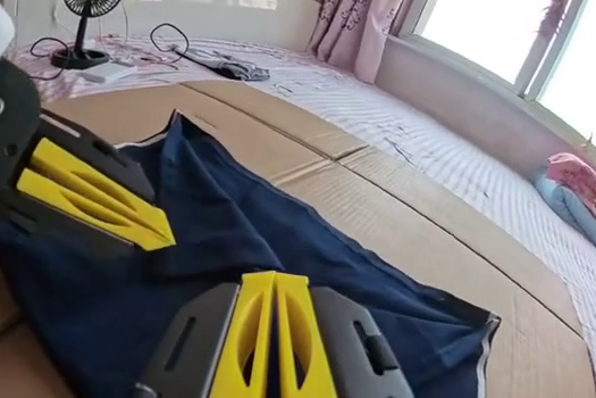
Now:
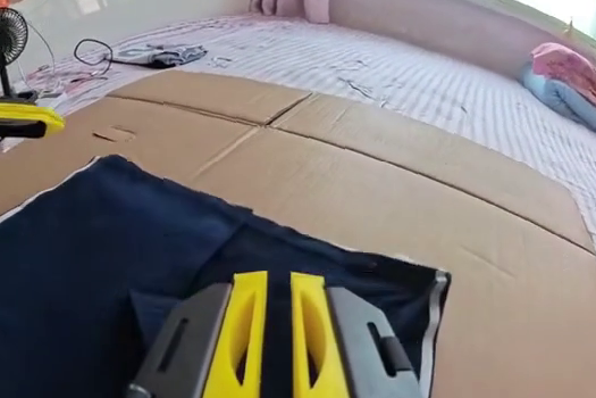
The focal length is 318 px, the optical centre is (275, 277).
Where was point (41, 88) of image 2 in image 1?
[111, 53]
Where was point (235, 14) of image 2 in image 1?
[292, 50]
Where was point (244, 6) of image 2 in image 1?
[302, 45]
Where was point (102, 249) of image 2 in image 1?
[199, 218]
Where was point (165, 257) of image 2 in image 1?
[267, 243]
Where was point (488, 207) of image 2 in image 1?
[507, 280]
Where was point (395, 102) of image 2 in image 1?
[432, 173]
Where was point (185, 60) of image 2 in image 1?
[251, 78]
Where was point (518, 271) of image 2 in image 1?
[529, 334]
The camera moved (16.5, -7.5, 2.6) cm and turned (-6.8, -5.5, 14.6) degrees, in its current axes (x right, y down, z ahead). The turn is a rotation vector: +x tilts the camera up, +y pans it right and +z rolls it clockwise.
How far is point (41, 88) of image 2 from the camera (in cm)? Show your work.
In image 1: (111, 53)
Lens distortion: too large to triangulate
Depth by eye ≈ 102.2 cm
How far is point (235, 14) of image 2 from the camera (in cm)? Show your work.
In image 1: (292, 50)
Lens distortion: too large to triangulate
Depth by eye ≈ 215.5 cm
